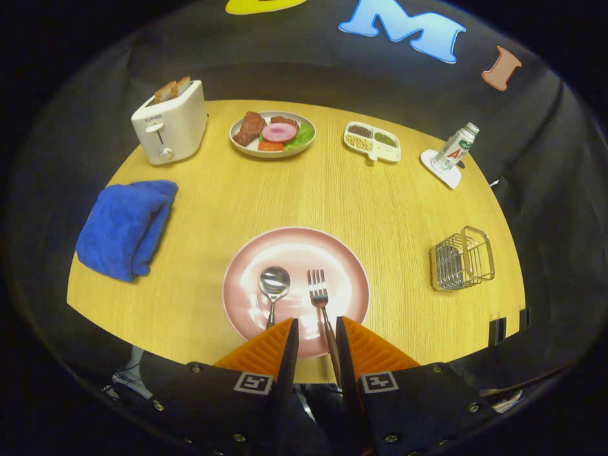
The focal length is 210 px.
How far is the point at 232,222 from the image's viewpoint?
30.3 cm

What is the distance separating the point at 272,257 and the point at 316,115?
48.0cm

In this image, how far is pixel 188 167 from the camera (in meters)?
0.33

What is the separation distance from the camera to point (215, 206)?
30.7cm

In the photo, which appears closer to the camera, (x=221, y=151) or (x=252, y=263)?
(x=252, y=263)

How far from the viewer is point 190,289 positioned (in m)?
0.24

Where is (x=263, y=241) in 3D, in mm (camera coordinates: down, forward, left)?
(21, 276, 53)

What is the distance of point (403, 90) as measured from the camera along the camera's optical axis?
48.0cm

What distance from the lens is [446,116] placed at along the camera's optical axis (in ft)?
1.77

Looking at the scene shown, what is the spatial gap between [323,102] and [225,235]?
58.0 cm

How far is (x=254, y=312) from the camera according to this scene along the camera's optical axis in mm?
236

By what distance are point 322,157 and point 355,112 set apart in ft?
1.17

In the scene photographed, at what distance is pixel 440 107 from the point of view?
509mm

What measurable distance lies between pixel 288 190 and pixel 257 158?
0.334ft

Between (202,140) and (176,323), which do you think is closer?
(176,323)

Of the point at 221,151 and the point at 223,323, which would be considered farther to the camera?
the point at 221,151

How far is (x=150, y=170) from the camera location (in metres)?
0.31

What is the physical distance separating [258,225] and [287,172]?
137 mm

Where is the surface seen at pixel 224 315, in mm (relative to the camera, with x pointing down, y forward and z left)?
(124, 232, 102)

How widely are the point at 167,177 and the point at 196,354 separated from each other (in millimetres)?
329

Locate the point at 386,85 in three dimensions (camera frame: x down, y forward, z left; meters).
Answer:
(-0.514, 0.476, -0.239)
